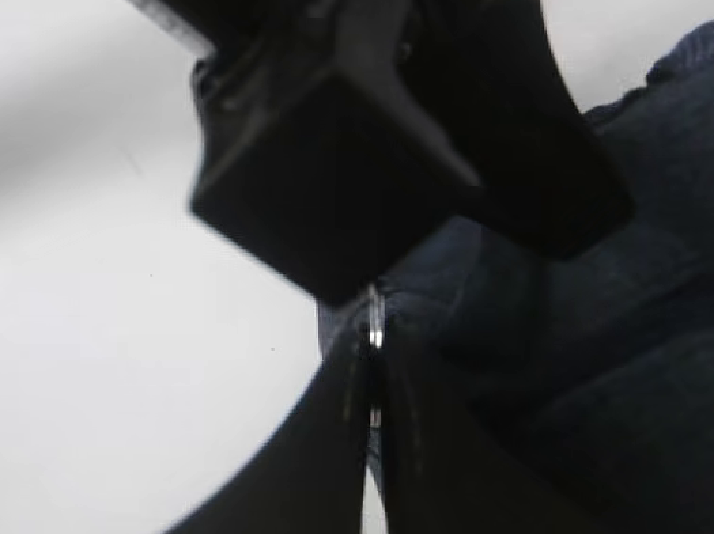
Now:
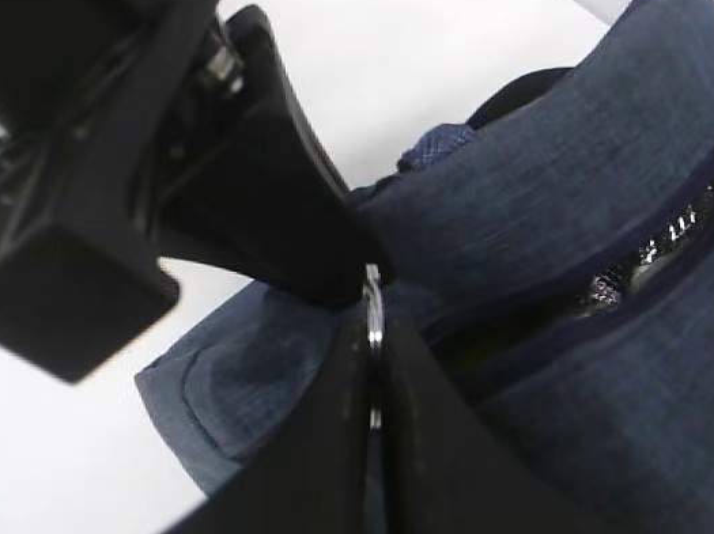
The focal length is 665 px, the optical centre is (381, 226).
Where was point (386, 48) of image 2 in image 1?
out of view
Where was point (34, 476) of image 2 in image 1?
[237, 439]
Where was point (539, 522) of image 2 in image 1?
on the gripper
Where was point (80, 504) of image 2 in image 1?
hidden
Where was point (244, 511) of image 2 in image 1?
on the gripper
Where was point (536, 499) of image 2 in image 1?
on the gripper
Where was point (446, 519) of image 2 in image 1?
on the gripper
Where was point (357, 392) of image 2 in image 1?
on the gripper
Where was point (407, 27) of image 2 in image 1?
out of view
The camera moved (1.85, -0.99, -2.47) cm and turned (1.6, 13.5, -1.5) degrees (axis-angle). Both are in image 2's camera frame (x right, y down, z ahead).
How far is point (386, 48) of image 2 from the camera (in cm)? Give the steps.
Match in image 1: out of view, so can't triangulate
Depth ≈ 47.9 cm
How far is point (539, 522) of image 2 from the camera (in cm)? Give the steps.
Match in image 1: it moves with the camera, so can't triangulate
Depth ≈ 6.4 cm
